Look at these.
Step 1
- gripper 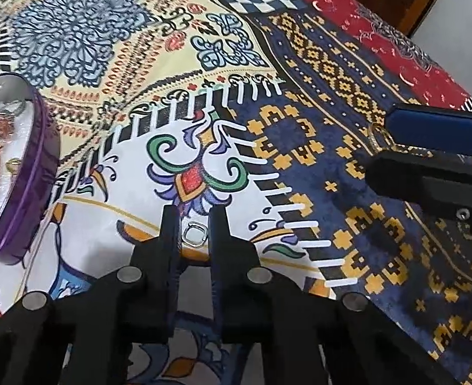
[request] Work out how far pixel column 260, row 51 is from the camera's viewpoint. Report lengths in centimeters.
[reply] Approximately 19.3 centimetres
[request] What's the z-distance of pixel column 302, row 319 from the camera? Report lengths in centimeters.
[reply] Approximately 7.0 centimetres
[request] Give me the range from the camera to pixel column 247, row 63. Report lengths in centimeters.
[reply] Approximately 17.7 centimetres
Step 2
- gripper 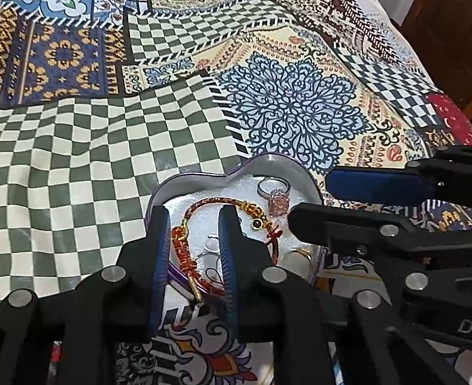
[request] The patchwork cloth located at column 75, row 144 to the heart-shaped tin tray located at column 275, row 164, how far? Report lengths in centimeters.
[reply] Approximately 14.2 centimetres
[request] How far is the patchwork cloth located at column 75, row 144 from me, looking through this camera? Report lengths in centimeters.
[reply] Approximately 20.1 centimetres
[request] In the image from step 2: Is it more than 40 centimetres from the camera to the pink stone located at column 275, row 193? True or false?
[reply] False
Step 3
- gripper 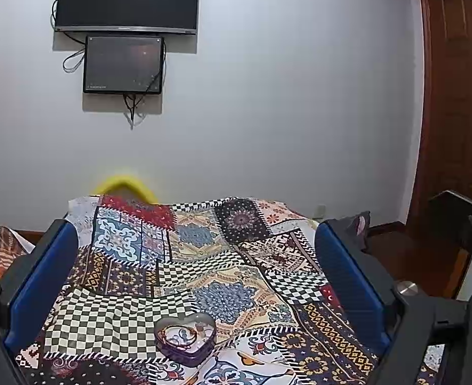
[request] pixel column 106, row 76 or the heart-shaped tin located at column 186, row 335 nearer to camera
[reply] The heart-shaped tin located at column 186, row 335
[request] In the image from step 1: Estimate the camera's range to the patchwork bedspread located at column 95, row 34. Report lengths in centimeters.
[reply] Approximately 18.3 centimetres
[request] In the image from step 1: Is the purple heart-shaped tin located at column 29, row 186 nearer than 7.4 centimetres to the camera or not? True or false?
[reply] False
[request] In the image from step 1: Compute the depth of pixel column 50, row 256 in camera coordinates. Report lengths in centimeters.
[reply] Approximately 12.1 centimetres
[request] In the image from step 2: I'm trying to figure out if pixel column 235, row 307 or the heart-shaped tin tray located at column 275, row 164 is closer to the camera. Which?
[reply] Pixel column 235, row 307
